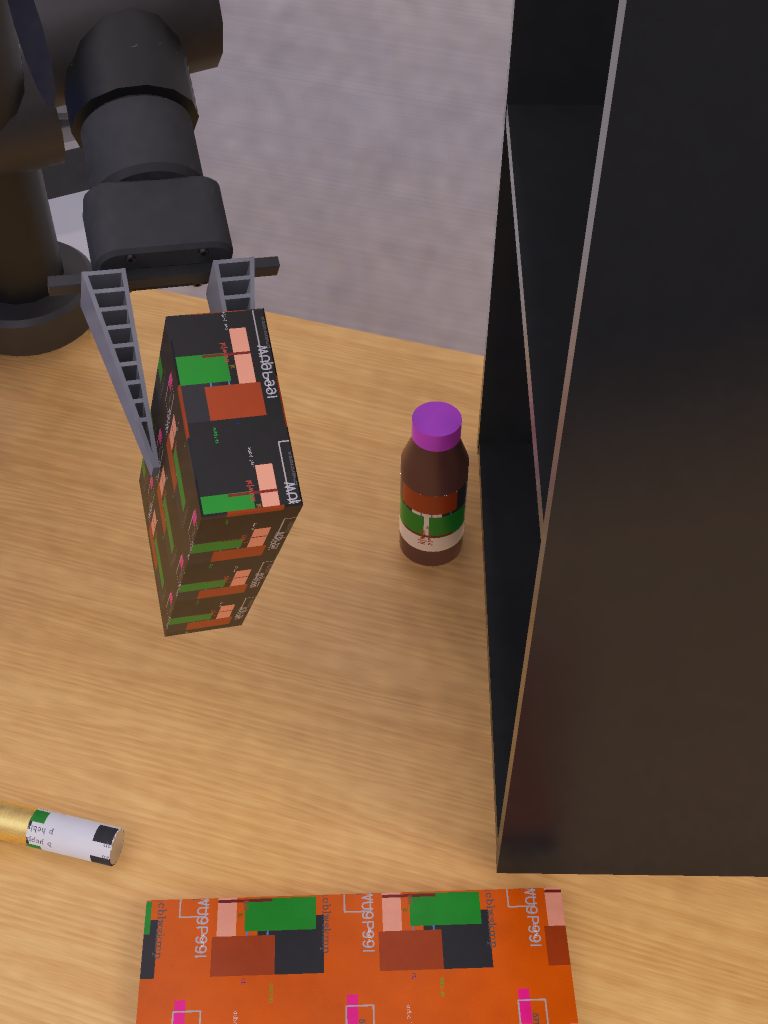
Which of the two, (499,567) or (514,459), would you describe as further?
(514,459)

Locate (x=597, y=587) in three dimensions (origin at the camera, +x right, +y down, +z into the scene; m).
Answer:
(0.086, 0.030, 0.537)

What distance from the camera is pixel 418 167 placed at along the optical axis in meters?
1.287

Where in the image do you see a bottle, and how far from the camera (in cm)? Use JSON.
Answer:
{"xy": [433, 486], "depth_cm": 81.2}

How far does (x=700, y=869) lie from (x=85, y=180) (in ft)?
6.745

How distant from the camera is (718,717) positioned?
0.609m

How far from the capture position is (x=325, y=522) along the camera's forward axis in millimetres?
895

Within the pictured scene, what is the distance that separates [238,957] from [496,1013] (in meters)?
0.133

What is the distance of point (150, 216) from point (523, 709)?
28.4 centimetres

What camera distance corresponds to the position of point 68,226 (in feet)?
6.635

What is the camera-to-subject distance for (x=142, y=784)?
0.764 metres

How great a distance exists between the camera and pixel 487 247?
1.333 meters

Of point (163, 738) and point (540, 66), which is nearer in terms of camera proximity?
point (540, 66)

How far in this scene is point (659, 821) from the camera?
26.88 inches

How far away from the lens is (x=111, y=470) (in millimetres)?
926

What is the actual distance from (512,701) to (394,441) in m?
0.236

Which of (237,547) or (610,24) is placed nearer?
(237,547)

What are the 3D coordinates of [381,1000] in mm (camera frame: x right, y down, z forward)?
(-1, 244, 667)
